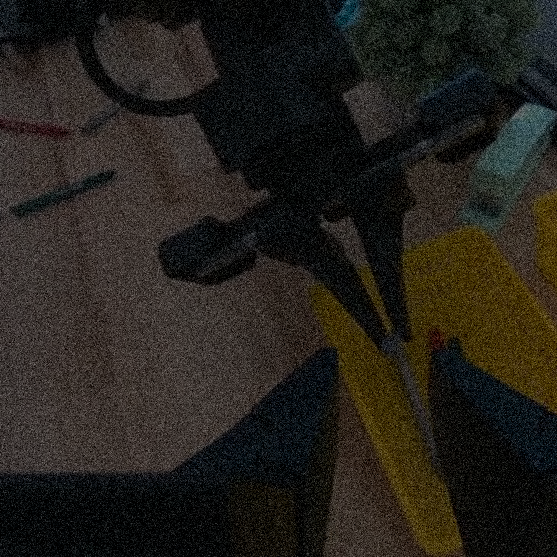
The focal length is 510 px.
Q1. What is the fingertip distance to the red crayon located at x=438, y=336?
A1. 8.7in

